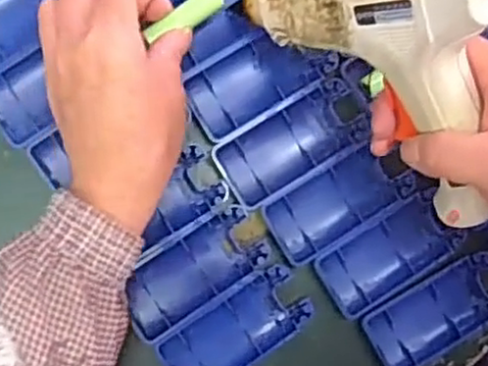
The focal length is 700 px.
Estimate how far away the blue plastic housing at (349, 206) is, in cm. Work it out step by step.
Edges: (288, 262), (412, 178)
Physical size ~ 9.4 cm
Apparent size = sqrt((412 - 288)**2 + (262 - 178)**2) = 150 px
Depth = focal length * physical size / apparent size = 700 * 9.4 / 150 = 43.9 cm
